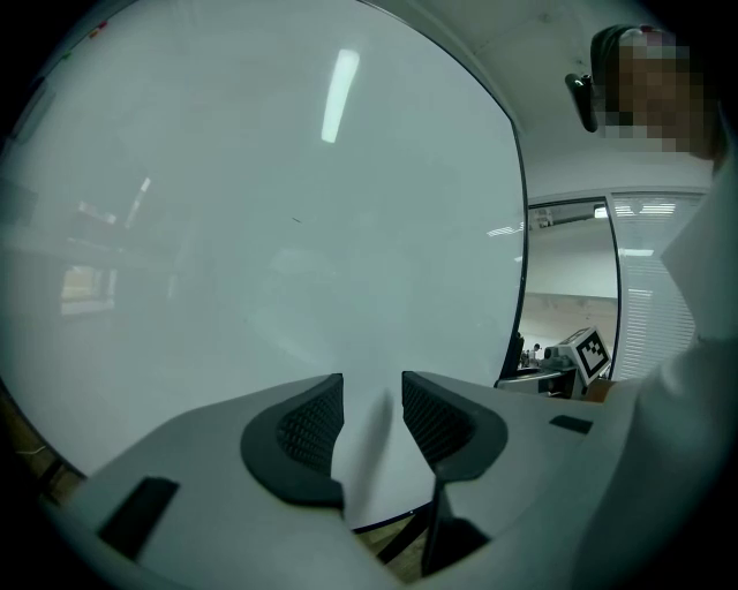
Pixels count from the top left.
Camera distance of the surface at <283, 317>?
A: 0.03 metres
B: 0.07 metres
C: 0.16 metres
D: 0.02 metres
C
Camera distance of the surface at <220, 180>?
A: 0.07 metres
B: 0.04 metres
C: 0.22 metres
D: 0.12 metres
D
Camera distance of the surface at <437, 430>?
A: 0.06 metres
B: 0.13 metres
A
